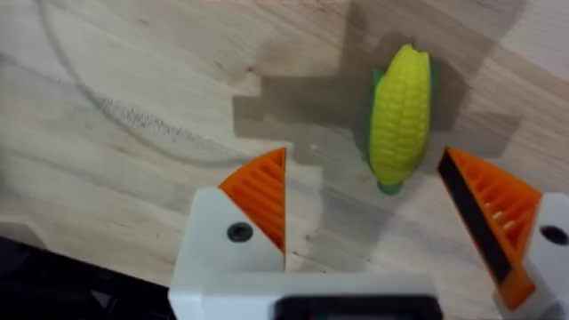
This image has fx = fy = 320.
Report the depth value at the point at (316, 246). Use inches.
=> 11.0 inches
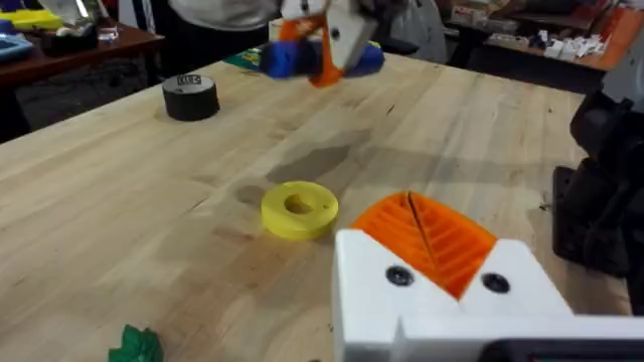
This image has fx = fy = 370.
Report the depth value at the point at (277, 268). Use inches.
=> 14.4 inches
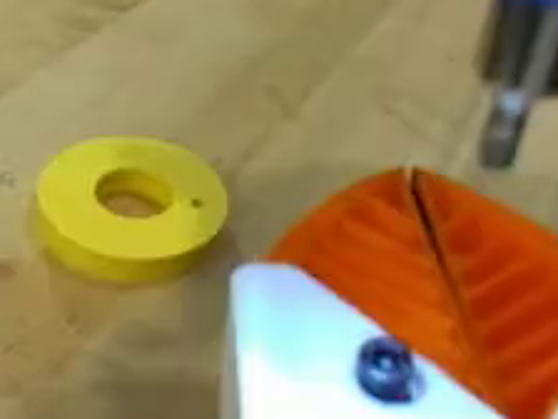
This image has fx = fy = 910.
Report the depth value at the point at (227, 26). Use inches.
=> 23.4 inches
